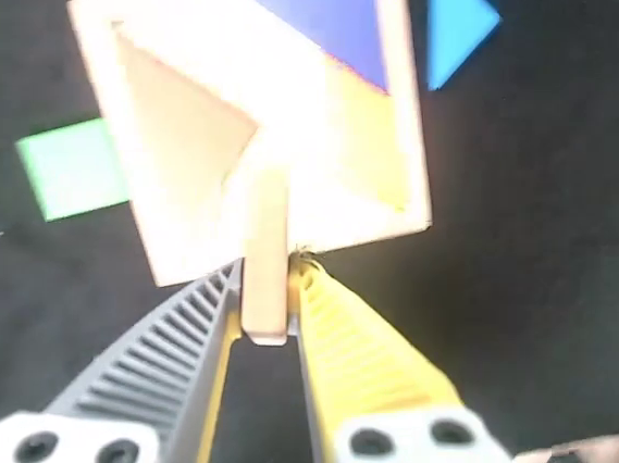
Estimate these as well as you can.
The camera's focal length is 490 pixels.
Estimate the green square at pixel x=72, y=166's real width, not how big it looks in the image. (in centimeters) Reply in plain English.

Close to 3.9 cm.

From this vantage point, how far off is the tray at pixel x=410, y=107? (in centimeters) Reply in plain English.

Somewhere near 19.9 cm.

